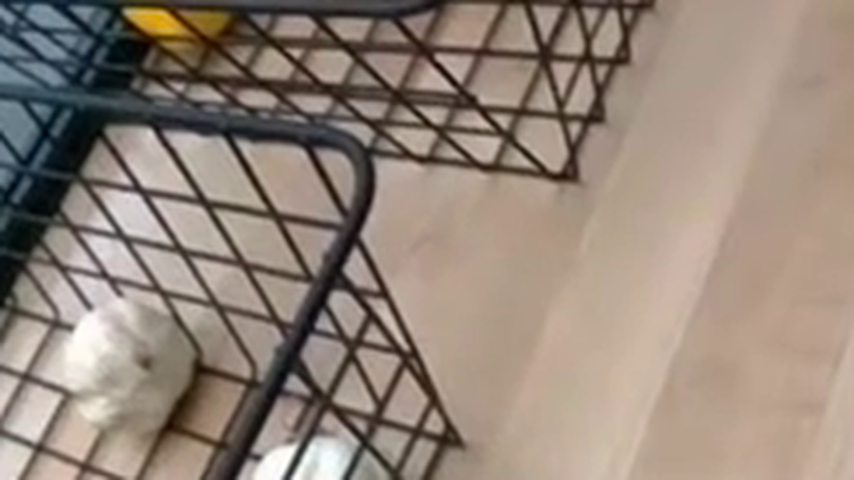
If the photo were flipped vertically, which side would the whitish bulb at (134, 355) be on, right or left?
left
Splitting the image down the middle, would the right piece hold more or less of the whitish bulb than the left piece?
less
